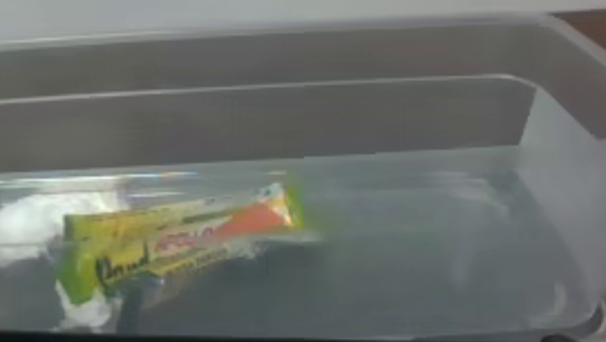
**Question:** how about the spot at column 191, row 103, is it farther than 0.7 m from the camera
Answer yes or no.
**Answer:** No

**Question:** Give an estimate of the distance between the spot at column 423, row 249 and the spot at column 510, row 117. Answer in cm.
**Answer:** 8.5 cm

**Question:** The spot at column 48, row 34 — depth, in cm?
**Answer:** 57.4 cm

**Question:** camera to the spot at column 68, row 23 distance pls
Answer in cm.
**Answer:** 57.3 cm

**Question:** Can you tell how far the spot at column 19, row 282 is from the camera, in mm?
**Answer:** 283 mm

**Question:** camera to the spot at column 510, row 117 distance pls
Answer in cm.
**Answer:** 39.9 cm

